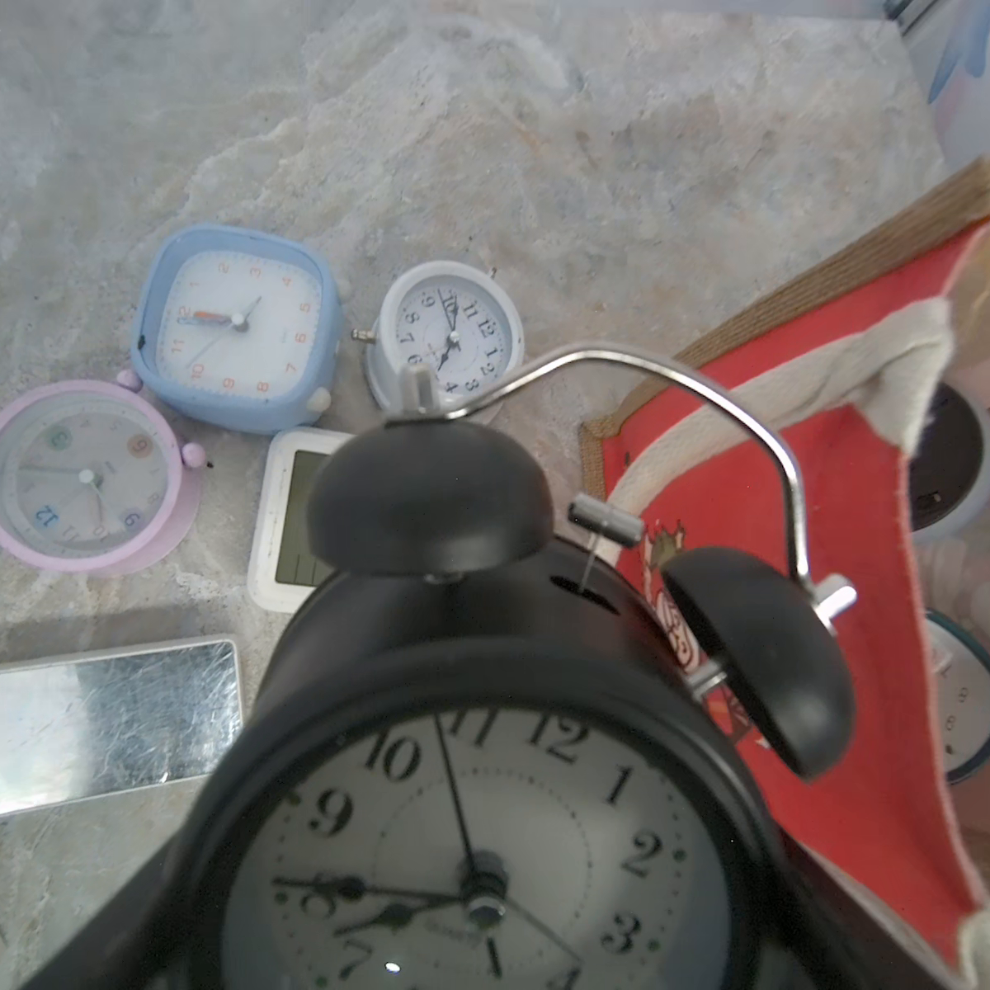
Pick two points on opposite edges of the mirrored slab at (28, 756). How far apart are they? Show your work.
True size ≈ 6.1 cm
Opposite edges: (11, 663), (38, 810)
Size in the image = √((38 - 11)² + (810 - 663)²) = 149 px
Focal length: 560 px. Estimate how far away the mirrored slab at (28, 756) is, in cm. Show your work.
Distance from the camera = focal length × true size / size in the image = 560 × 6.1 / 149 = 22.9 cm
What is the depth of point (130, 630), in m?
0.277
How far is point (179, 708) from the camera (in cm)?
25.6
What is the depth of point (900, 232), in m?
0.158
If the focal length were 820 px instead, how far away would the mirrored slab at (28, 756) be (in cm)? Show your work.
Distance from the camera = focal length × true size / size in the image = 820 × 6.1 / 149 = 33.6 cm
